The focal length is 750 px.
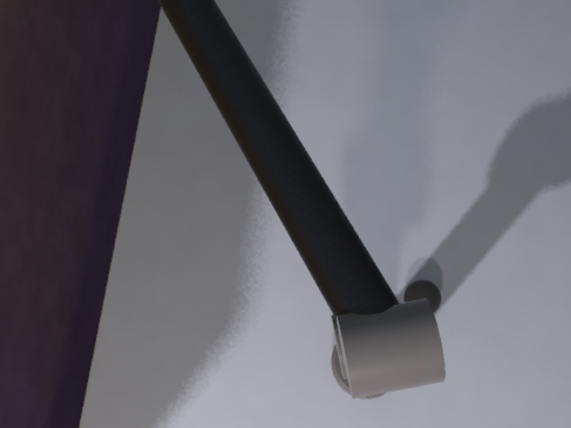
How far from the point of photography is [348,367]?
0.50m

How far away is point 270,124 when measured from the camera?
0.61 metres

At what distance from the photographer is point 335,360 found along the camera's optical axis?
830mm

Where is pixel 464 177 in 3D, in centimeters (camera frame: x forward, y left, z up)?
(92.5, -22.2, 4.5)

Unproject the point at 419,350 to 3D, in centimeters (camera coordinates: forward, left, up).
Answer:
(50.1, -9.0, -9.2)

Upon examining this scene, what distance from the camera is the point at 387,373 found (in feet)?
1.65

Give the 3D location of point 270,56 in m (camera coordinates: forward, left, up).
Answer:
(0.999, 0.020, 0.208)

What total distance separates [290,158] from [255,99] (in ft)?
0.22

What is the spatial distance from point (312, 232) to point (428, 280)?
0.34 metres

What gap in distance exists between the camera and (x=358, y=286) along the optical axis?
20.93 inches

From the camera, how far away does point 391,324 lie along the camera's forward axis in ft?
1.67

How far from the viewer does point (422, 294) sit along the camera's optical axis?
83.9 cm

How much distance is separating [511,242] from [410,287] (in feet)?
0.48

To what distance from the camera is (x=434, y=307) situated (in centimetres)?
84.3

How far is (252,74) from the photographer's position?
2.101ft
